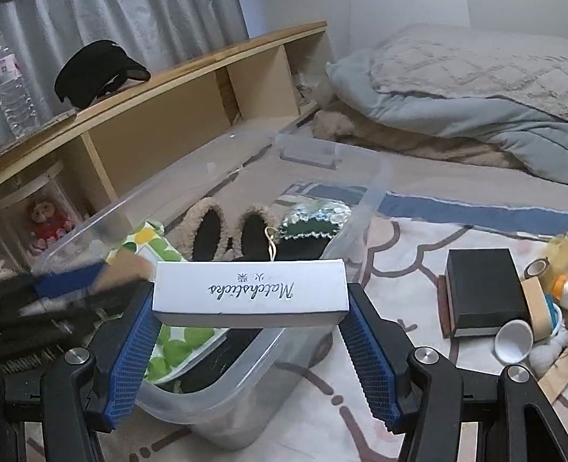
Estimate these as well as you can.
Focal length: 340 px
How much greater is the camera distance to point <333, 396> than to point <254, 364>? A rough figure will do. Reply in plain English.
The range offset of point <333, 396> beyond point <254, 364> is 6 inches.

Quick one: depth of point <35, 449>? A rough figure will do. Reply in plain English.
Seen from the camera, point <35, 449> lies at a depth of 12 inches.

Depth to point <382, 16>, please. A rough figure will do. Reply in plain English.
Point <382, 16> lies at roughly 40 inches from the camera.

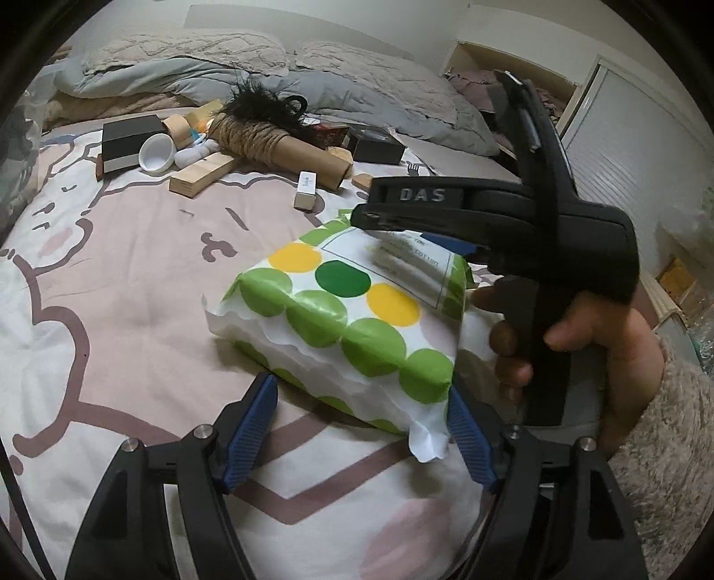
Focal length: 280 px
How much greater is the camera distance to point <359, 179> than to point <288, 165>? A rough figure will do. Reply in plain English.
The range offset of point <359, 179> beyond point <288, 165> is 2 inches.

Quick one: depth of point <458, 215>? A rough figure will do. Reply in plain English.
Seen from the camera, point <458, 215> lies at a depth of 4 inches.

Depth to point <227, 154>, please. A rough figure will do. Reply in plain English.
Point <227, 154> lies at roughly 11 inches from the camera.

